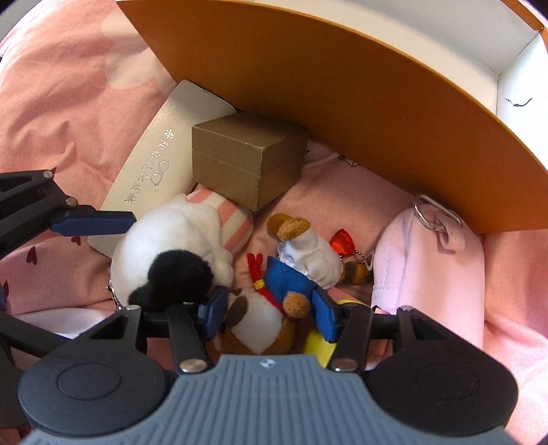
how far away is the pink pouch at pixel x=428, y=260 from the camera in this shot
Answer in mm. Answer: Looks like 131 mm.
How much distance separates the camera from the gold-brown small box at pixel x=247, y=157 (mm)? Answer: That's 143 mm.
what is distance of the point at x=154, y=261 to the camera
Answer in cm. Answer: Roughly 12.8 cm from the viewpoint.
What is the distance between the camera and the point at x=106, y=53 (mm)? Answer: Looks like 154 mm.
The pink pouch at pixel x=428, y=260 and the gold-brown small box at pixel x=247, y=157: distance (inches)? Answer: Around 4.9 in.
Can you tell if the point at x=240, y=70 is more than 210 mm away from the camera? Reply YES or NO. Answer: NO
